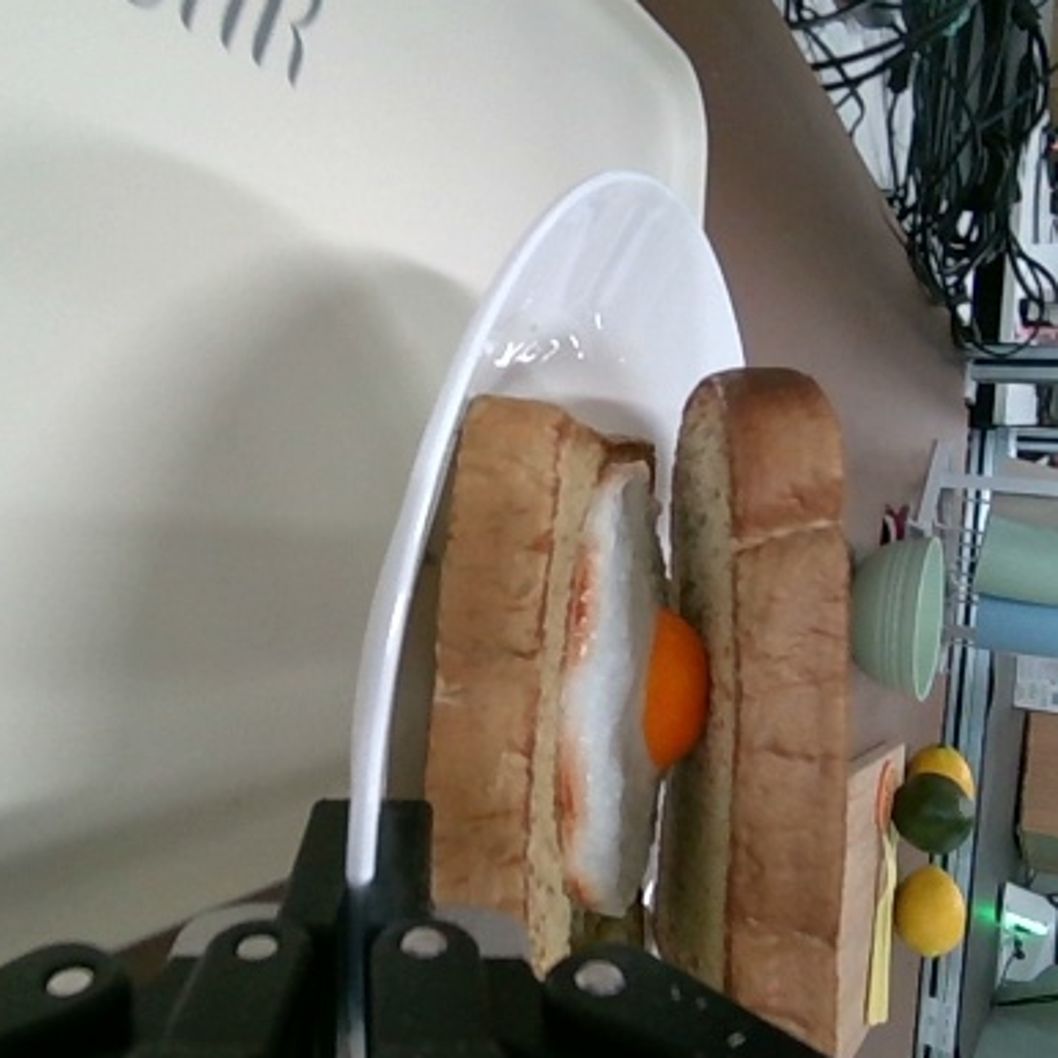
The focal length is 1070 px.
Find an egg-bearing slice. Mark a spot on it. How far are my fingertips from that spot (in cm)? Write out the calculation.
Where the fingertips would meet: pixel (367, 863), depth ≈ 16.4 cm
Egg-bearing slice: pixel (634, 689), depth ≈ 18.5 cm
Forward = object depth - fingertip depth = 18.5 - 16.4 = 2.1 cm
Right of the fingertips ≈ 4.5 cm
Down from the fingertips ≈ -2.3 cm
Straight-line distance = √(forward² + right² + down²) = √(2.1² + 4.5² + (-2.3)²) = 5.5 cm
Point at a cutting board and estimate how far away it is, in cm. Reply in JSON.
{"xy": [892, 757], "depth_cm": 89.3}
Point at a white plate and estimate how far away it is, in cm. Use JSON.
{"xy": [604, 319], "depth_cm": 21.8}
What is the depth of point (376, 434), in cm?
27.2
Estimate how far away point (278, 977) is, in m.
0.11
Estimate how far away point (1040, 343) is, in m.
1.27
